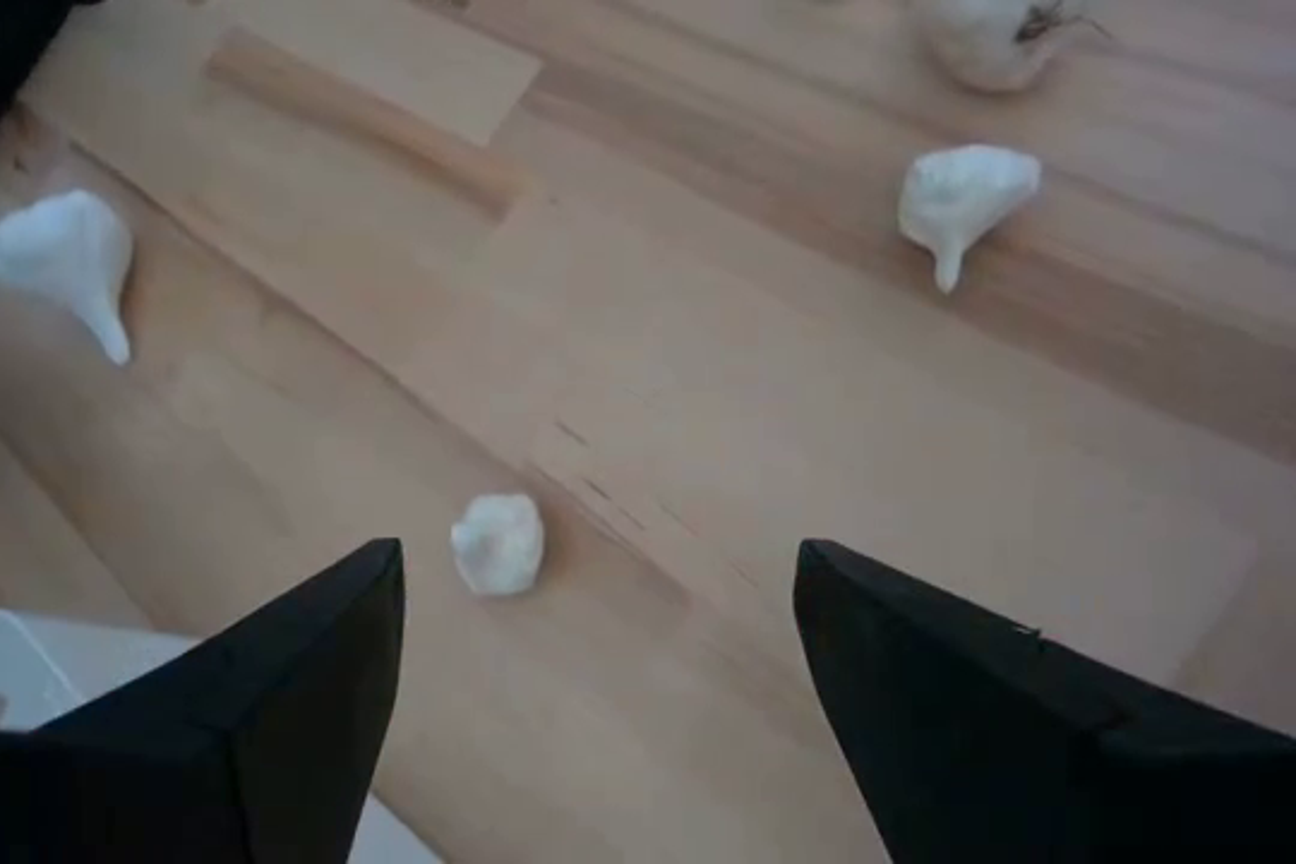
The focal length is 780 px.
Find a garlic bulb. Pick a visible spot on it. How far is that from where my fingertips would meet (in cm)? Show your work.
Where the fingertips would meet: pixel (611, 570), depth ≈ 10.9 cm
Garlic bulb: pixel (968, 183), depth ≈ 20.6 cm
Ahead = object depth - fingertip depth = 20.6 - 10.9 = 9.7 cm
Right of the fingertips ≈ 10.4 cm
Down from the fingertips ≈ -8.6 cm
Straight-line distance = √(ahead² + right² + down²) = √(9.7² + 10.4² + (-8.6)²) = 16.6 cm
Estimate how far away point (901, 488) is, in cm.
22.0
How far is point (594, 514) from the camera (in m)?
0.253
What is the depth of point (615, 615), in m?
0.242
